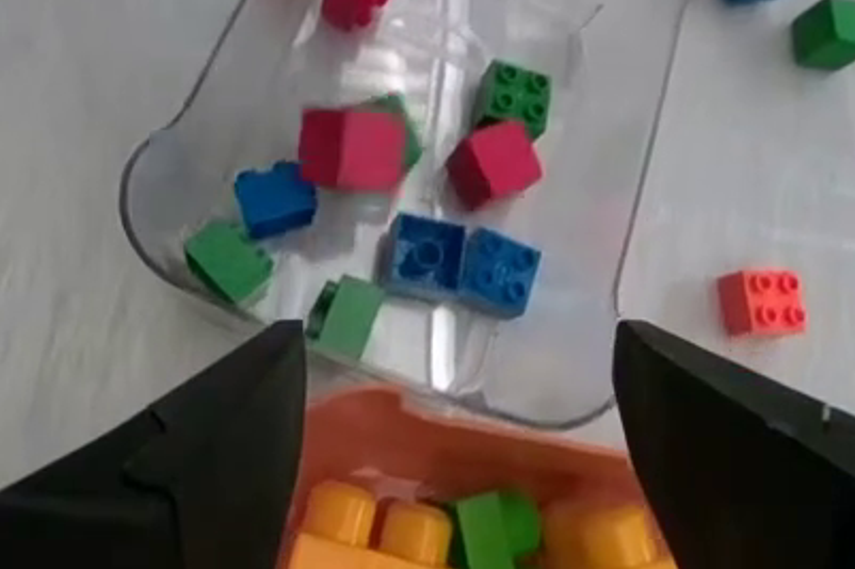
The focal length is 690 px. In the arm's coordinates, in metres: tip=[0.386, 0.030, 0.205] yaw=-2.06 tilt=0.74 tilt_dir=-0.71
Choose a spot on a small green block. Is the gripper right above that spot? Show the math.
Small green block: at (229, 263)
Where the gripper would land: (346, 432)
Error right in the image ≈ -0.043 m
Error up in the image ≈ 0.069 m
Image right, in the arm's axes = (cos(yaw), sin(yaw)) = (cos(-2.06), sin(-2.06)) = (-0.470, -0.883)
Image up, in the arm's axes = (-sin(yaw), cos(yaw)) = (0.883, -0.470)
Move = error right × image right + error up × image up = -0.043 × (-0.470, -0.883) + 0.069 × (0.883, -0.470) = (0.081, 0.006) m
Goal = tip + move = (0.386, 0.030) + (0.081, 0.006) = (0.467, 0.036) m
Length of the move = √(0.081² + 0.006²) = 0.081 m
Lined up (within 0.02 m)? 0.081 ≥ 0.02, so no
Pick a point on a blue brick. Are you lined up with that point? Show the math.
Blue brick: at (276, 197)
Where the gripper would land: (346, 432)
Error right in the image ≈ -0.027 m
Error up in the image ≈ 0.098 m
Image right, in the arm's axes = (cos(yaw), sin(yaw)) = (cos(-2.06), sin(-2.06)) = (-0.470, -0.883)
Image up, in the arm's axes = (-sin(yaw), cos(yaw)) = (0.883, -0.470)
Move = error right × image right + error up × image up = -0.027 × (-0.470, -0.883) + 0.098 × (0.883, -0.470) = (0.099, -0.022) m
Goal = tip + move = (0.386, 0.030) + (0.099, -0.022) = (0.485, 0.008) m
Length of the move = √(0.099² + (-0.022)²) = 0.101 m
Lined up (within 0.02 m)? 0.101 ≥ 0.02, so no
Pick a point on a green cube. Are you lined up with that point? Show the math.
Green cube: at (836, 26)
Where the gripper would land: (346, 432)
Error right in the image ≈ 0.281 m
Error up in the image ≈ 0.231 m
Image right, in the arm's axes = (cos(yaw), sin(yaw)) = (cos(-2.06), sin(-2.06)) = (-0.470, -0.883)
Image up, in the arm's axes = (-sin(yaw), cos(yaw)) = (0.883, -0.470)
Move = error right × image right + error up × image up = 0.281 × (-0.470, -0.883) + 0.231 × (0.883, -0.470) = (0.072, -0.357) m
Goal = tip + move = (0.386, 0.030) + (0.072, -0.357) = (0.458, -0.327) m
Length of the move = √(0.072² + (-0.357)²) = 0.364 m
Lined up (within 0.02 m)? 0.364 ≥ 0.02, so no
